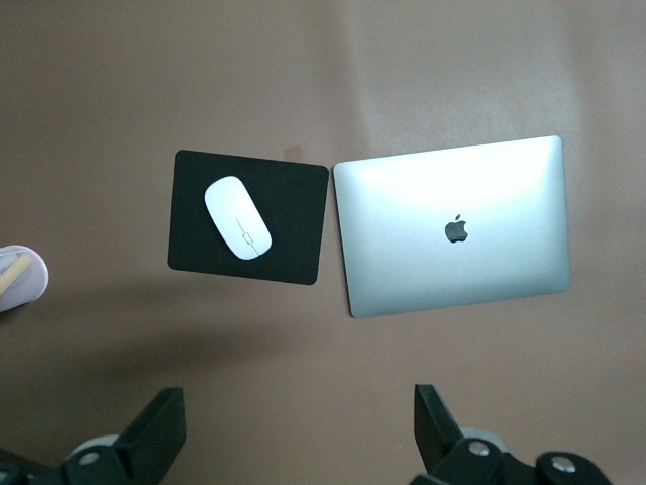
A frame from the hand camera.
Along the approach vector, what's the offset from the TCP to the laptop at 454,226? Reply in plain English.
Counting only the direction the gripper points, the laptop at 454,226 is ahead of the jaw tips by 0.362 meters.
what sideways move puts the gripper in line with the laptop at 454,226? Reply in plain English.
Measured left/right from the fingertips, the laptop at 454,226 sits 0.181 meters to the right.
